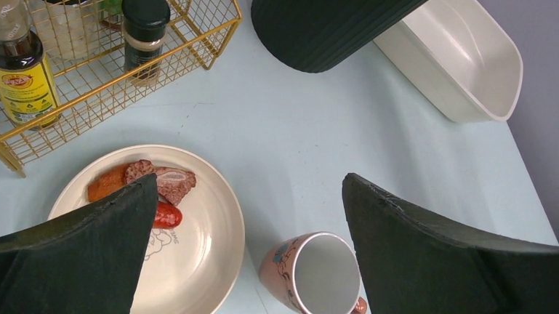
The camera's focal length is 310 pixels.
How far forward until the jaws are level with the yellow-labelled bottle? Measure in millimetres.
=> Roughly 94 millimeters.
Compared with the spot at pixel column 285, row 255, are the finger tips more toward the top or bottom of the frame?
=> Top.
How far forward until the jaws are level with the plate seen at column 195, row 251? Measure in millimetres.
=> Roughly 50 millimeters.
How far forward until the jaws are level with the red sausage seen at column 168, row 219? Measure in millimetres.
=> Roughly 68 millimeters.
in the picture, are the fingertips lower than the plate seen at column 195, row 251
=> No.
